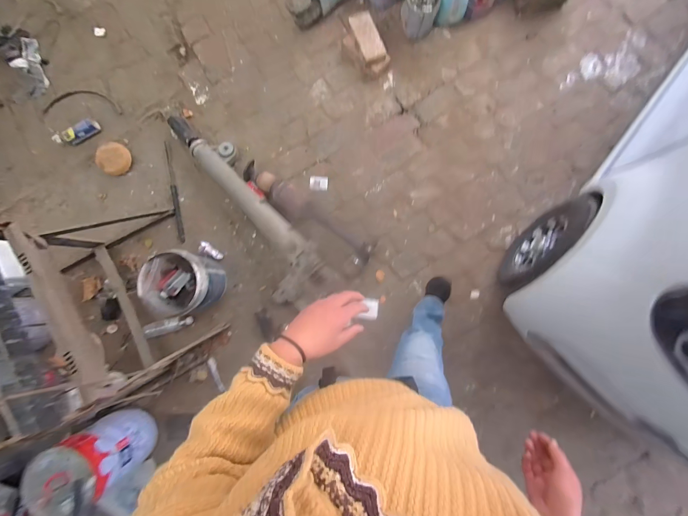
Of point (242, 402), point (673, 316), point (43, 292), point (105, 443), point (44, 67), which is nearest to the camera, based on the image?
point (242, 402)

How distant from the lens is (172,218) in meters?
1.456

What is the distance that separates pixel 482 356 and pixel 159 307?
143.9cm

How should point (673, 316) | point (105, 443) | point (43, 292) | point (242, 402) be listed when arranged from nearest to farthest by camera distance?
point (242, 402) → point (673, 316) → point (43, 292) → point (105, 443)

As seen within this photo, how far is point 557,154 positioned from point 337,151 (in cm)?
107.3

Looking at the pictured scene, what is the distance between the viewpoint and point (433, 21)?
142.9 centimetres

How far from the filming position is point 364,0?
1.479m

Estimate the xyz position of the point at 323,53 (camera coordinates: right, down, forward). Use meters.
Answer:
(-0.100, -0.994, 1.506)

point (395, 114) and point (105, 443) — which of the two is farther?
point (395, 114)

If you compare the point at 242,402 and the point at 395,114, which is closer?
the point at 242,402

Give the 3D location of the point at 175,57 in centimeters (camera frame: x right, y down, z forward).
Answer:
(-84.9, -101.0, 155.9)

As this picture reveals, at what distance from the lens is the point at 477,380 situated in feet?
4.710

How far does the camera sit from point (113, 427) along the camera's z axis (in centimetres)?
114.0

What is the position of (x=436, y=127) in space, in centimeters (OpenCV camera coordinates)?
(44.0, -62.6, 148.1)

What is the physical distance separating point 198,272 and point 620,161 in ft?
5.405

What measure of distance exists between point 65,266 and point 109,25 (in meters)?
1.244

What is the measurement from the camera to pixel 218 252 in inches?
55.85

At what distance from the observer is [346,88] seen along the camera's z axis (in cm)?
149.8

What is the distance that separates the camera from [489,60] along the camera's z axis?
1.468 meters

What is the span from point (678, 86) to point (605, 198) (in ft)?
1.664

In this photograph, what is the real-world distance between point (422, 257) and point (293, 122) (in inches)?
35.48

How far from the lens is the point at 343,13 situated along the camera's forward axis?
58.70 inches
